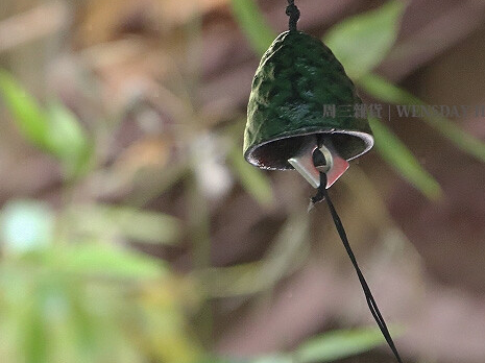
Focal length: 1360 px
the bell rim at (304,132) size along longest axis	0.04 metres
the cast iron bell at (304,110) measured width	0.05 metres
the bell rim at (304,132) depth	0.43 metres
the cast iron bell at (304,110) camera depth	0.43 metres
